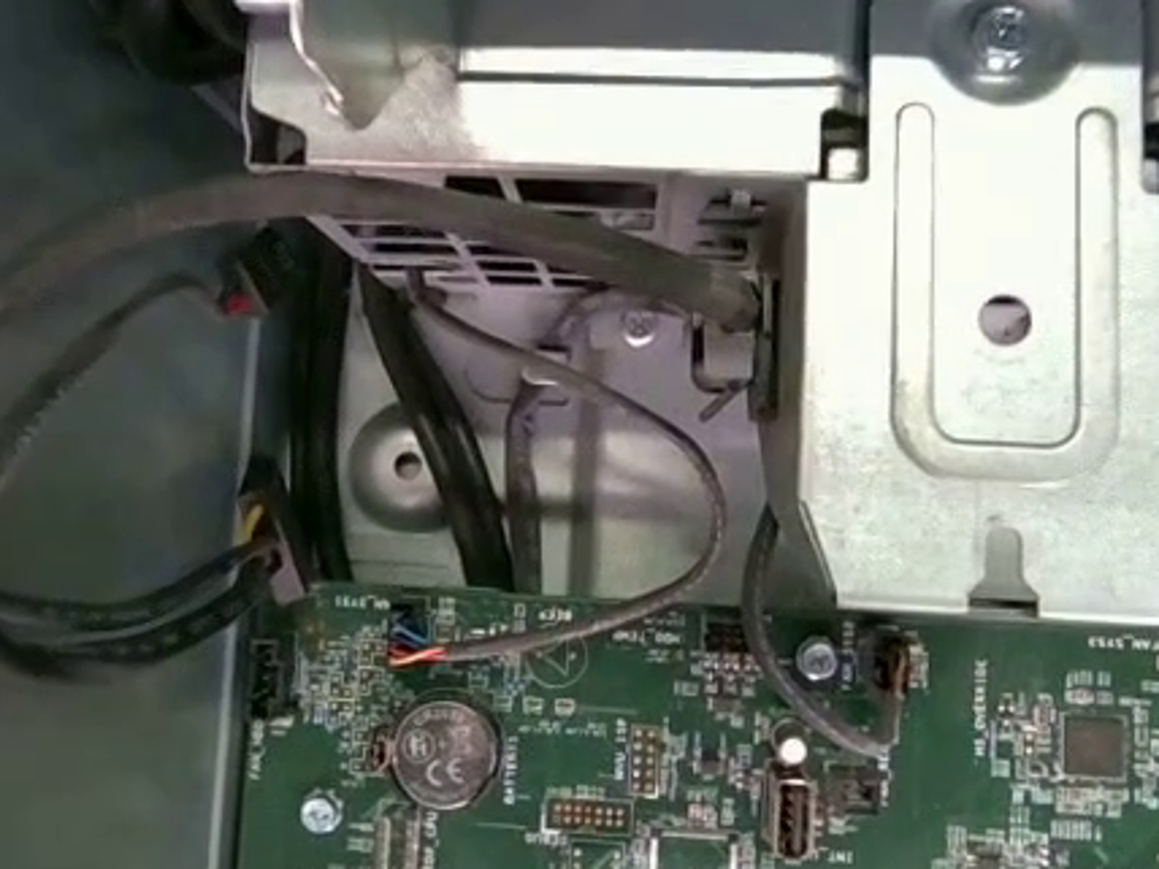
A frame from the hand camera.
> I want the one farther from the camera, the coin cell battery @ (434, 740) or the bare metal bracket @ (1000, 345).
The coin cell battery is further away.
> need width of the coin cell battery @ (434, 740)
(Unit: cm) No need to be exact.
Close to 2 centimetres.
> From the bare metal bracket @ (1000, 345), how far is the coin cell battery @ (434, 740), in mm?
Approximately 127 millimetres.
